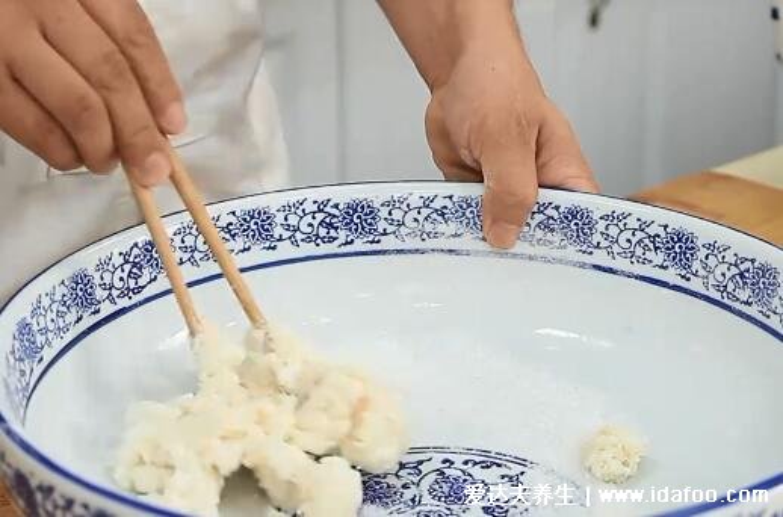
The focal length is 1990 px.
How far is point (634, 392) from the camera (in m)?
1.134
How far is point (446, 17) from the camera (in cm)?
130.6
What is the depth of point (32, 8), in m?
1.046
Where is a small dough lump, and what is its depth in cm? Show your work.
Location: (614, 454)
Edge pixels: (585, 466), (644, 442)
Size in pixels = √((644 − 585)² + (466 − 442)²) = 64 px
True size ≈ 3.4 cm
Depth = focal length × true size / size in pixels = 1990 × 3.4 / 64 = 105.7 cm
